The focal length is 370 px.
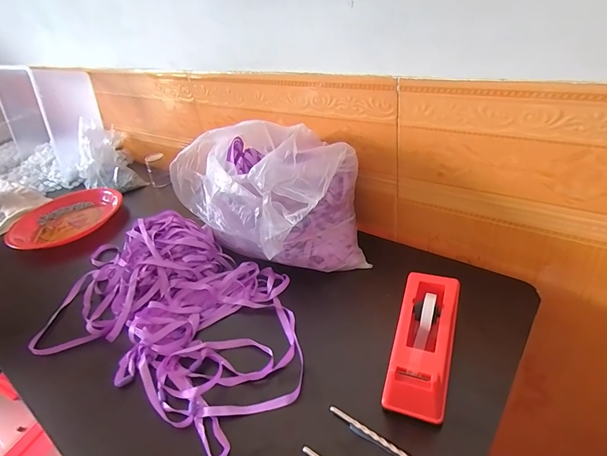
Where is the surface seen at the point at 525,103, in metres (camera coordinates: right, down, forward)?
(0.255, -0.142, 0.429)

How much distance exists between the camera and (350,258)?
58.1 centimetres

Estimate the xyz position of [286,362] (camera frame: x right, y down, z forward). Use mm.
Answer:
(-21, 164, 456)

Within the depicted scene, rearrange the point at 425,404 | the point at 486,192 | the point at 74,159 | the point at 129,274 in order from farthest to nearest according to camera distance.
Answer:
1. the point at 74,159
2. the point at 129,274
3. the point at 486,192
4. the point at 425,404

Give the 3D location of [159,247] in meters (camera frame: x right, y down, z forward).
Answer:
(-0.230, 0.032, 0.598)

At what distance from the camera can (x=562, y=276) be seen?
51.3 cm

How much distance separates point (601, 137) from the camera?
400mm

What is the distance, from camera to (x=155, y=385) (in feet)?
1.489

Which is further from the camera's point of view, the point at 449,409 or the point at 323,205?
the point at 323,205

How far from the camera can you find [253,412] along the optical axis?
41.4cm

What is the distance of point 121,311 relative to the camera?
21.78 inches

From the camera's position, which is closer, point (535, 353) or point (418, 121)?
point (418, 121)

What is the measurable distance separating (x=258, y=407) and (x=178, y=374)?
0.116 meters

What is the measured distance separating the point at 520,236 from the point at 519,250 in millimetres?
24

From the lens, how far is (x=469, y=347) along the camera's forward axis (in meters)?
0.439

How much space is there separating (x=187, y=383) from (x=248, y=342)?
8.8cm

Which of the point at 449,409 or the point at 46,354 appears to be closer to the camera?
the point at 449,409

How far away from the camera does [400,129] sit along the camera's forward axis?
0.538 metres

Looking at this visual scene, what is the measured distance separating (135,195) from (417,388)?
0.854 meters

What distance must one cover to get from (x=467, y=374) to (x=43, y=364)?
1.848 feet

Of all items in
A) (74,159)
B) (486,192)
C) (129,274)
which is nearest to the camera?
(486,192)

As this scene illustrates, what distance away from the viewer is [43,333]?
0.573m

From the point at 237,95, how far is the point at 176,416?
1.800 feet
